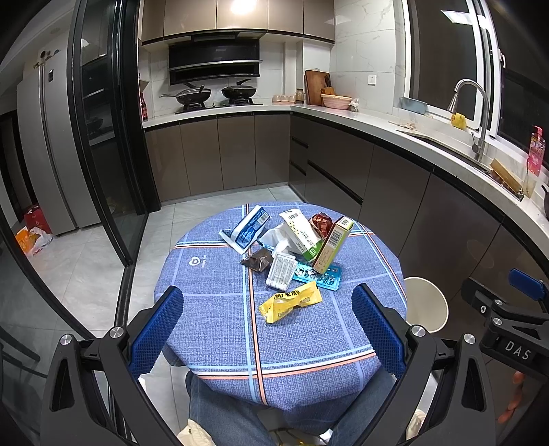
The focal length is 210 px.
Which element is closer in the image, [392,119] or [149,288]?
[149,288]

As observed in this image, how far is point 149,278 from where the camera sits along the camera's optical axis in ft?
3.706

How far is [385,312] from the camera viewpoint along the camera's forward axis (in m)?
0.080

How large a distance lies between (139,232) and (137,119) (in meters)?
0.901

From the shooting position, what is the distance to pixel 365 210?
1.032 meters

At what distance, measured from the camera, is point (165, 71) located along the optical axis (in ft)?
4.822

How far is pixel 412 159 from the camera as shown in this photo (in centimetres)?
66.1

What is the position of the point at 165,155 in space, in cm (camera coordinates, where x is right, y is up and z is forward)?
(-88.6, 63.7, 155.5)

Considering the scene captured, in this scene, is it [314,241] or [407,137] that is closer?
[314,241]

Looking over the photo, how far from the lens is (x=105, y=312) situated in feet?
2.883

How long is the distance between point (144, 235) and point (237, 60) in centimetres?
179.8

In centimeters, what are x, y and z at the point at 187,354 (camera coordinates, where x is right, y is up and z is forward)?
(-13.7, -20.5, 28.7)

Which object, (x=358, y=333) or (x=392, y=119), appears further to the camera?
(x=392, y=119)

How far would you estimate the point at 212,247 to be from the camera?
508 millimetres

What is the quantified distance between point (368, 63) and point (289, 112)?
0.866 m

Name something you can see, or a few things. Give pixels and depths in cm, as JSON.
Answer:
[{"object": "table", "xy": [213, 319], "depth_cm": 34.9}, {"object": "yellow wrapper", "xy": [292, 302], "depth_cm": 34.3}]

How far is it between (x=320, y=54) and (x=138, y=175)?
213.5 centimetres

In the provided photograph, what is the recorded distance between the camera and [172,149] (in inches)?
60.72
